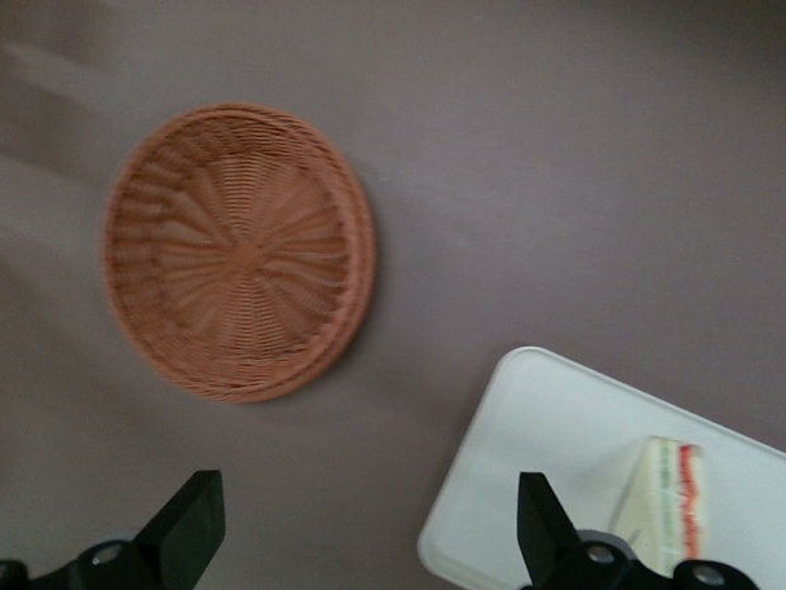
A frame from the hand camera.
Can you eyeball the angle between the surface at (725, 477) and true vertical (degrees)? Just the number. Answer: 89
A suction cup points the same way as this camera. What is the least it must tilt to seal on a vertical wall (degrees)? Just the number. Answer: 79
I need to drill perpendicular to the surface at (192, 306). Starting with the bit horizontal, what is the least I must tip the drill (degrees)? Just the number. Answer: 88
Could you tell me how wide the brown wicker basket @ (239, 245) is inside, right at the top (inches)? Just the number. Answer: 10.6
